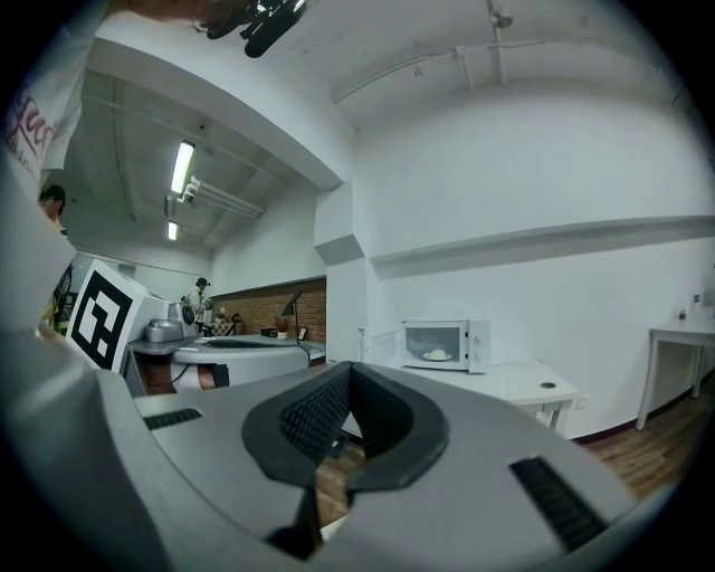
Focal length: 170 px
The distance from the camera to the spot at (245,183) is two thousand three hundred sixteen millimetres.
The distance from the camera to the spot at (489,208) is eight hundred thirty-two millimetres.
The distance from the camera to the spot at (308,236) is one thousand seven hundred eighty-eight millimetres.
The distance from the camera to the spot at (497,220) is eight hundred two millimetres.
